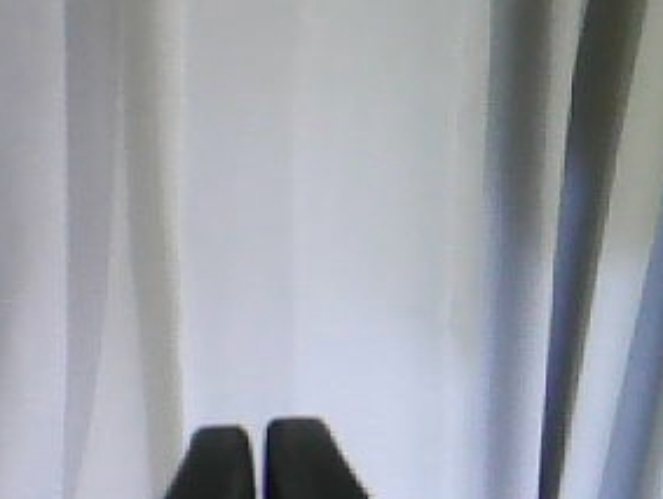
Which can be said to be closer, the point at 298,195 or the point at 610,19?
the point at 298,195

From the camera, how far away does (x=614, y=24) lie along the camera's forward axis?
0.93 metres

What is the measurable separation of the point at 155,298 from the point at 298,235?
117 millimetres

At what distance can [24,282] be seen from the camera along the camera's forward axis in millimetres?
869

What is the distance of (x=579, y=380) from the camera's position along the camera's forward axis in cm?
102.4

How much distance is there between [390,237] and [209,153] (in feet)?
0.50

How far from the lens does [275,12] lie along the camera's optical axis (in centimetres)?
80.6

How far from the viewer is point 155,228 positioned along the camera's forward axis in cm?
80.3

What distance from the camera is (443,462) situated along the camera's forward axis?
0.92 metres

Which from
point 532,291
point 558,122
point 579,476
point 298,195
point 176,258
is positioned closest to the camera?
point 176,258

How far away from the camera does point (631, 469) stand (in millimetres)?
1114

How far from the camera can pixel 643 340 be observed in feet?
3.48

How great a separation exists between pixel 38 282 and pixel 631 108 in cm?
47.9

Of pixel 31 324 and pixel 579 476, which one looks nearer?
pixel 31 324

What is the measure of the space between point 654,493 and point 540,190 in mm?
338

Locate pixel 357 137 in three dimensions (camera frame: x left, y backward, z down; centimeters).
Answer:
(-1.9, -83.8, -8.1)

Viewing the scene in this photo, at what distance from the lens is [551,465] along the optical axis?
1.08 metres

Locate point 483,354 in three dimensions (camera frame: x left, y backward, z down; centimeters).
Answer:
(-12.8, -99.6, 8.9)

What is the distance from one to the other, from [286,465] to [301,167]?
743 mm

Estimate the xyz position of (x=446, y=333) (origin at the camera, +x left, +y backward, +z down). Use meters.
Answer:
(-0.086, -0.885, 0.063)

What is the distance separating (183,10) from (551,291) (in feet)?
1.40

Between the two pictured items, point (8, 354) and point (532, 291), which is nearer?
point (8, 354)

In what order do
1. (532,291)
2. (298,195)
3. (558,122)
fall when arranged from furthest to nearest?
(532,291) → (558,122) → (298,195)
